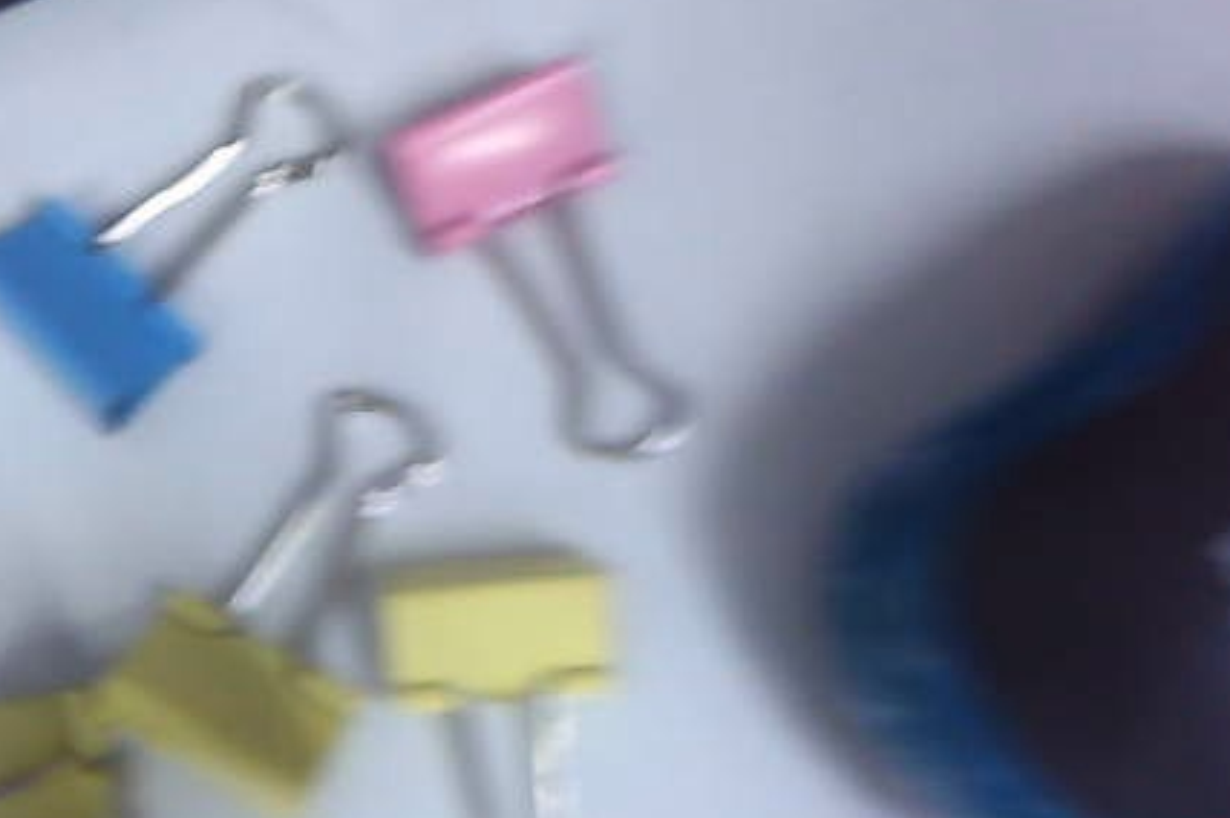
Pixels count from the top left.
Operator: The blue-black mouse should sit in the middle of the final image. Adding canvas is not allowed, only trimming: which side, right or left?
A. right
B. left
Robot: B.
Operator: Scanning the photo from the right edge inward, does the pink clip @ (517, 148) show up earlier than the blue-black mouse?
A. yes
B. no
Robot: B.
Operator: Would cropping away the right half of the photo leave the blue clip @ (87, 309) in it?
A. no
B. yes
Robot: B.
Operator: Which has less clearance from the photo's top edge, the yellow clip @ (476, 626) or the blue clip @ (87, 309)?
A. the yellow clip
B. the blue clip
Robot: B.
Operator: Sweeping your gaze from the left side of the picture, which of the blue clip @ (87, 309) or the yellow clip @ (476, 626) would you notice earlier?
A. the yellow clip
B. the blue clip
Robot: B.
